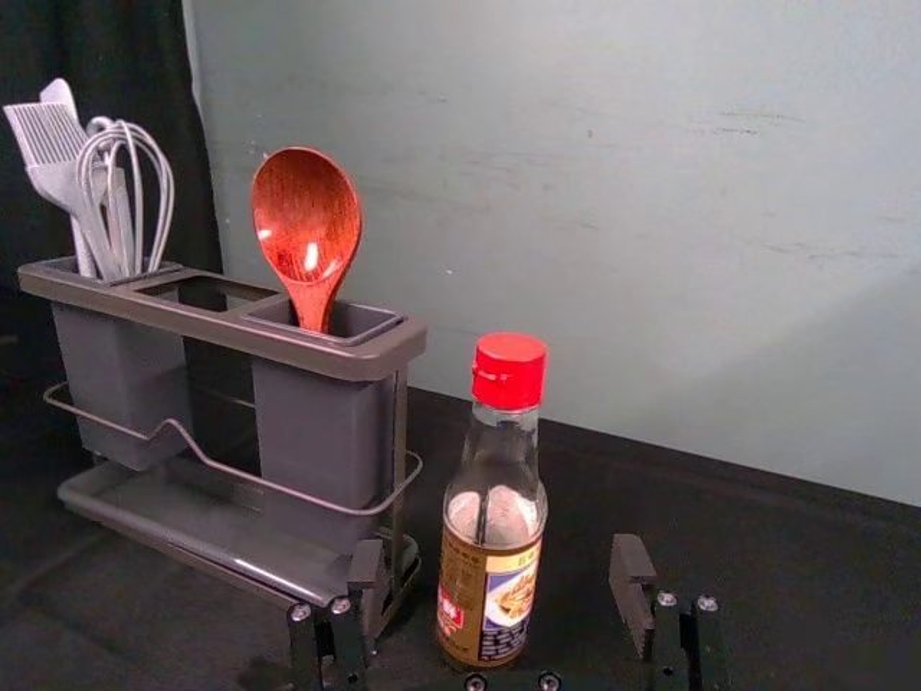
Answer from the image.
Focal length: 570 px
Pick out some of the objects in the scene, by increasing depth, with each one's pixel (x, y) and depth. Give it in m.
glass bottle with red cap: [495, 516]; 0.240 m
gray utensil holder: [331, 421]; 0.262 m
red wooden spoon: [307, 209]; 0.294 m
white pastry brush: [49, 138]; 0.299 m
white whisk: [120, 236]; 0.328 m

